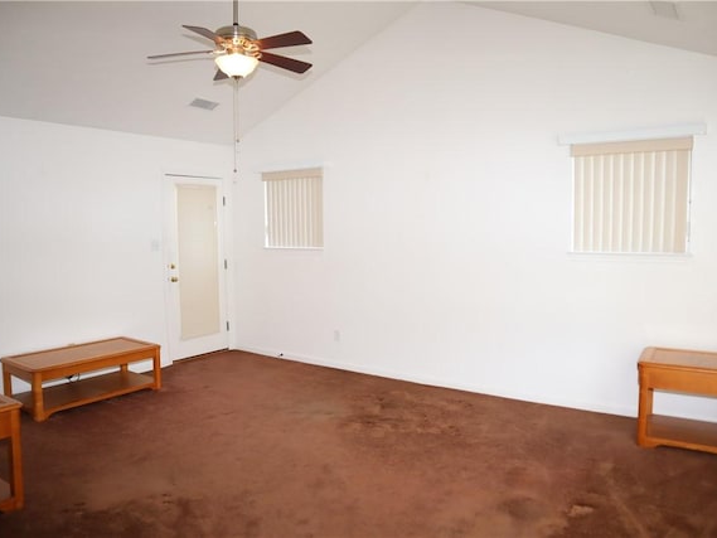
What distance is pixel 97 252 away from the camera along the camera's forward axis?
5017mm

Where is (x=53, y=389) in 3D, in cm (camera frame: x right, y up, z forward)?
(-273, -108, 462)

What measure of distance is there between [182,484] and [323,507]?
0.91m

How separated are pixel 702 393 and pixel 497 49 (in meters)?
3.04

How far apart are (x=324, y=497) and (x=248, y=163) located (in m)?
4.25

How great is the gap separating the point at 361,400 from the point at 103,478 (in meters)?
2.15

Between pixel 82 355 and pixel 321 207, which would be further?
pixel 321 207

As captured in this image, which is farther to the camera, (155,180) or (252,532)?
(155,180)

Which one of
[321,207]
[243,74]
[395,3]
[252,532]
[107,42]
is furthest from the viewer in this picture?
[321,207]

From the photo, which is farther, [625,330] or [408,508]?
[625,330]

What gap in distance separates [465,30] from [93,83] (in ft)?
10.5

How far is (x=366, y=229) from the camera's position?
535 centimetres

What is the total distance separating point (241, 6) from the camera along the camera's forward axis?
154 inches

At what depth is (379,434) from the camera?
3899 mm

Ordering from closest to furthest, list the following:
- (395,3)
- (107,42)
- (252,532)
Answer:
(252,532) < (107,42) < (395,3)

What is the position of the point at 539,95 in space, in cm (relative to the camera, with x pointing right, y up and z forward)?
(148, 142, 432)

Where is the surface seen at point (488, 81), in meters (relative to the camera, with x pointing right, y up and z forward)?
(1.11, 1.61, 4.54)

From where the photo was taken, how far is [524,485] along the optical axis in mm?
3125

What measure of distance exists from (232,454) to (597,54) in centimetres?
398

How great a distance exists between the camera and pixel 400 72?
16.4 ft

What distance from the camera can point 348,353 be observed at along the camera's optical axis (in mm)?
5566

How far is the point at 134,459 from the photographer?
137 inches

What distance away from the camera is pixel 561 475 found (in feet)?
10.6
